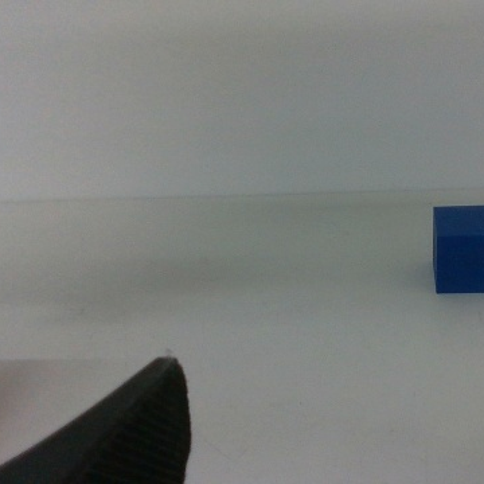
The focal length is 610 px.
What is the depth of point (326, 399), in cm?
36.6
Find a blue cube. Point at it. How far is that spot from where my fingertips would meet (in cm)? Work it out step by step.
Where the fingertips would meet: at (368, 409), depth ≈ 11.9 cm
Blue cube: at (469, 233), depth ≈ 43.1 cm
Ahead = object depth - fingertip depth = 43.1 - 11.9 = 31.2 cm
Right of the fingertips ≈ 9.1 cm
Down from the fingertips ≈ -4.0 cm
Straight-line distance = √(ahead² + right² + down²) = √(31.2² + 9.1² + (-4.0)²) = 32.7 cm
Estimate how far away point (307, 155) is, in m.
0.624
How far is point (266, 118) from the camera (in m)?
0.610
